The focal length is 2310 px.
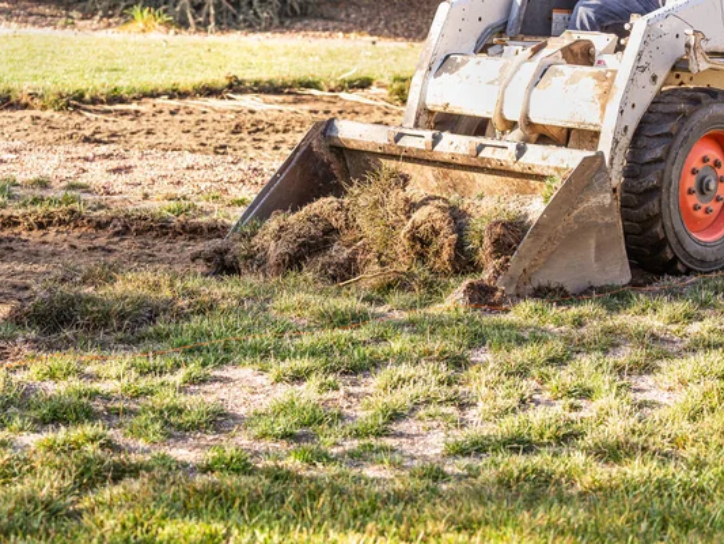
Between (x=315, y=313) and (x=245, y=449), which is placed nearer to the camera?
(x=245, y=449)

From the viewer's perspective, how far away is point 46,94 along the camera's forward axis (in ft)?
81.5

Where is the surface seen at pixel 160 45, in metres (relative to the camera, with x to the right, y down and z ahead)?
(-3.34, -3.76, 38.41)

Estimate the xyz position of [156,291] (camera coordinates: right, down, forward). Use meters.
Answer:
(-1.08, 0.10, 12.17)

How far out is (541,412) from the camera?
9.09m

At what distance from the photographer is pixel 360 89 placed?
28782mm

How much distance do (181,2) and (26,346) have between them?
34993 mm

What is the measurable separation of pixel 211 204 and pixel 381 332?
238 inches

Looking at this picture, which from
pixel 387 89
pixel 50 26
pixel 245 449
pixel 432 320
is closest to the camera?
pixel 245 449

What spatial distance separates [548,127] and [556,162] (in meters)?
1.36

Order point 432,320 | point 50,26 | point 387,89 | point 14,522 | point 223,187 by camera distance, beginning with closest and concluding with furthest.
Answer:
1. point 14,522
2. point 432,320
3. point 223,187
4. point 387,89
5. point 50,26

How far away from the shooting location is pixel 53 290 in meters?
11.9

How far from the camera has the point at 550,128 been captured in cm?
1402

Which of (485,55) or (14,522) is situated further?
(485,55)

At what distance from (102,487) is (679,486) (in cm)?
192

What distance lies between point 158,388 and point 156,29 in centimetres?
3544

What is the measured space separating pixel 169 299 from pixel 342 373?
78.4 inches

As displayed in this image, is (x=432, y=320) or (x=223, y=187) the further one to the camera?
(x=223, y=187)

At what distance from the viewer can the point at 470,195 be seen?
13.8m

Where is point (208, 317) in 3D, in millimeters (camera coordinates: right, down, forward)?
(-766, 227, 11526)

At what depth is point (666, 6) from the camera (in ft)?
44.7

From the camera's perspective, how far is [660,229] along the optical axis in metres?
13.1

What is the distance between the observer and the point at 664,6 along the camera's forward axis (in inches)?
550
